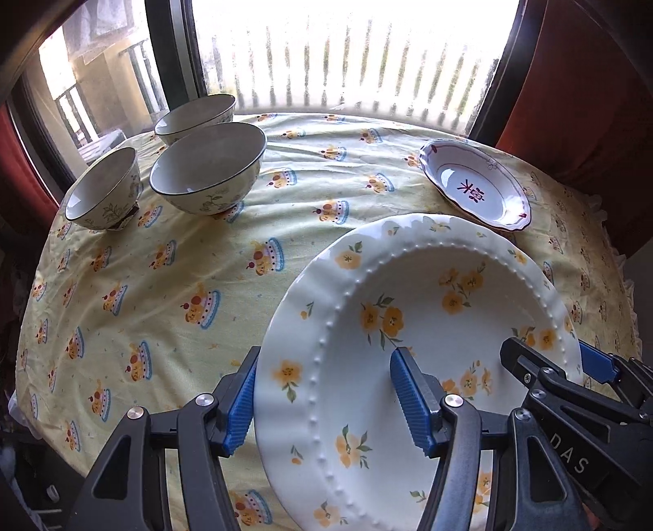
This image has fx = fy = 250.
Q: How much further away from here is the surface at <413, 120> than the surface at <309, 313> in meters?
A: 1.588 m.
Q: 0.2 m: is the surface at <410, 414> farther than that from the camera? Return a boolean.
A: False
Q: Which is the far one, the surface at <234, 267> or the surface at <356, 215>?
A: The surface at <356, 215>.
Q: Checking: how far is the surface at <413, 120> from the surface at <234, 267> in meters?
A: 2.158 m.
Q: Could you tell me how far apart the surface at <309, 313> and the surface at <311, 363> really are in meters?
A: 0.021 m.
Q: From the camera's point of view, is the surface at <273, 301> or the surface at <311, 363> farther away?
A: The surface at <273, 301>.
